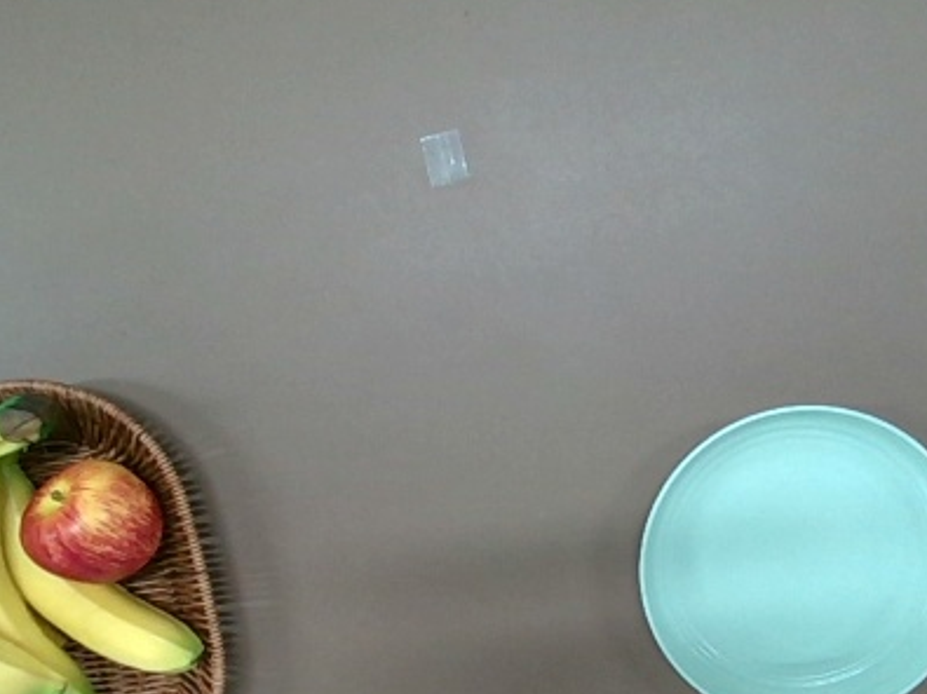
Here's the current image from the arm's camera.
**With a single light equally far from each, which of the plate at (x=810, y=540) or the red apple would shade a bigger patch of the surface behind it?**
the plate

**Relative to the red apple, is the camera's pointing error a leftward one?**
no

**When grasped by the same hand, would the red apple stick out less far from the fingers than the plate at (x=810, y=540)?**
yes

